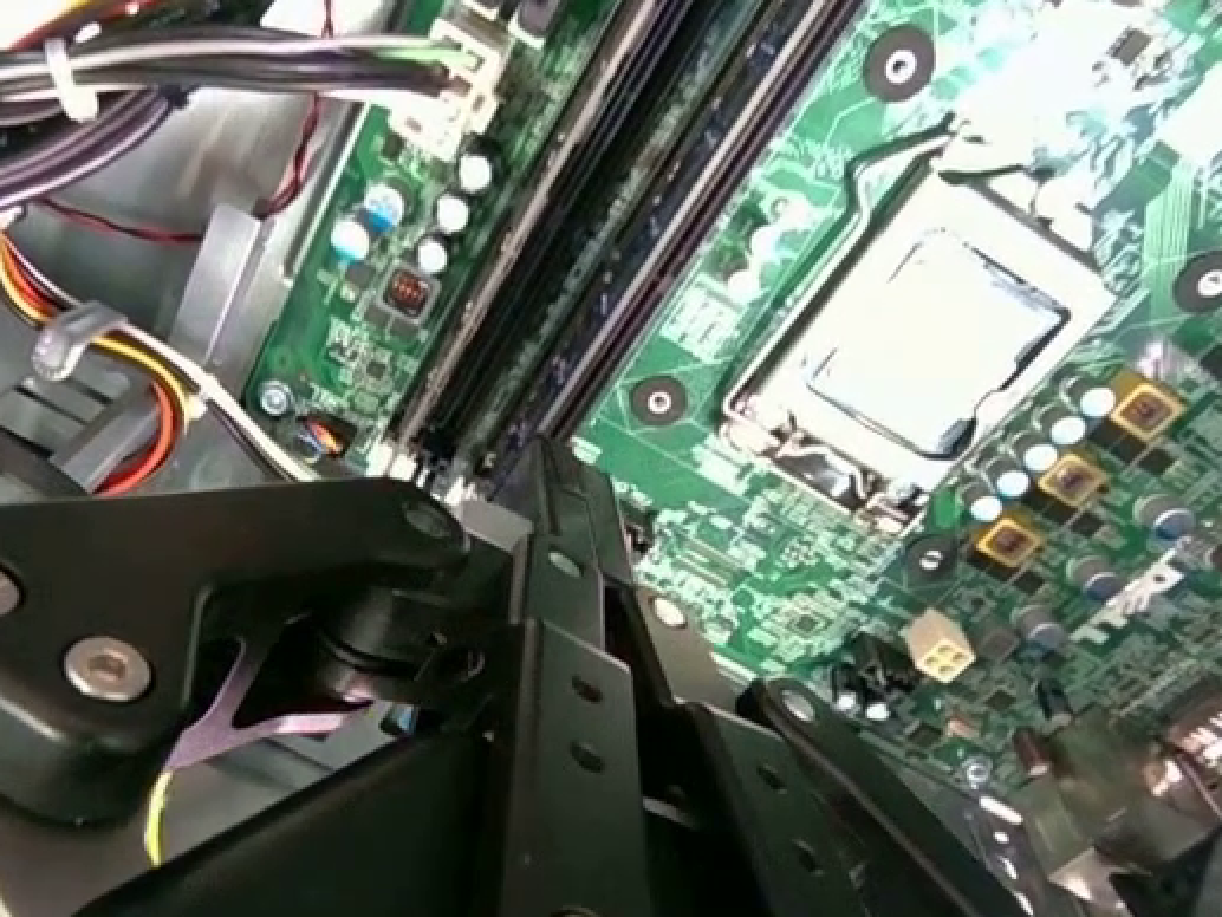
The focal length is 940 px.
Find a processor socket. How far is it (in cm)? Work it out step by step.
Position in the image: (951, 306)
Opposite edges: (816, 282), (1008, 413)
Size in the image = sqrt((1008 - 816)**2 + (413 - 282)**2) = 232 px
Actual size ~ 4.8 cm
Depth = focal length * actual size / size in the image = 940 * 4.8 / 232 = 19.4 cm
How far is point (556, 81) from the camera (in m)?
0.172
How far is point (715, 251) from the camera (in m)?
0.186
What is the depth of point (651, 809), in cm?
9.7
